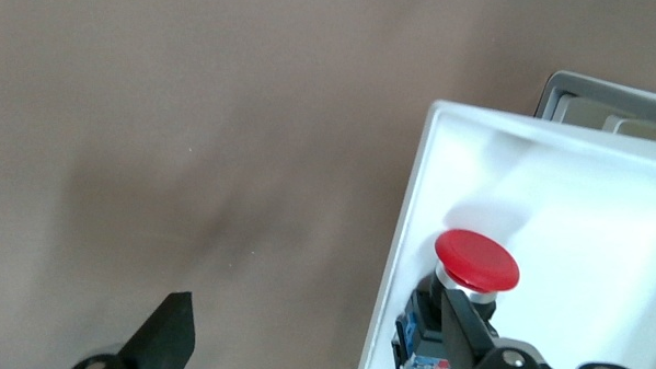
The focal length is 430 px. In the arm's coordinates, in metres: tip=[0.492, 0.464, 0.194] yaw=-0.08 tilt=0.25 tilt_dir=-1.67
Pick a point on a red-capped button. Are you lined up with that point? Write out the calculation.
Red-capped button: at (475, 260)
Going straight down, the gripper lands at: (330, 132)
Gap right in the image ≈ 0.067 m
Gap up in the image ≈ 0.002 m
Image right, in the arm's axes = (cos(yaw), sin(yaw)) = (cos(-0.08), sin(-0.08)) = (0.997, -0.080)
Image up, in the arm's axes = (-sin(yaw), cos(yaw)) = (0.080, 0.997)
Move = gap right × image right + gap up × image up = 0.067 × (0.997, -0.080) + 0.002 × (0.080, 0.997) = (0.067, -0.003) m
Goal = tip + move = (0.492, 0.464) + (0.067, -0.003) = (0.559, 0.461) m
Length of the move = √(0.067² + (-0.003)²) = 0.067 m
Lined up (within 0.02 m)? 0.067 ≥ 0.02, so no
